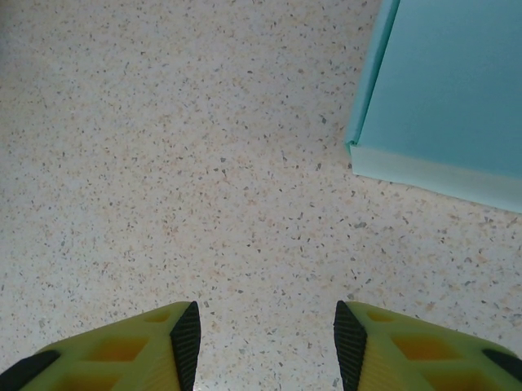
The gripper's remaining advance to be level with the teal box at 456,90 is 9.1cm.
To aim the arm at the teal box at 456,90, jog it 9.1cm to the right and 5.2cm up.
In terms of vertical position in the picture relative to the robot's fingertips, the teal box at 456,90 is further up.
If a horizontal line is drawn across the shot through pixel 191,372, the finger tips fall above it.
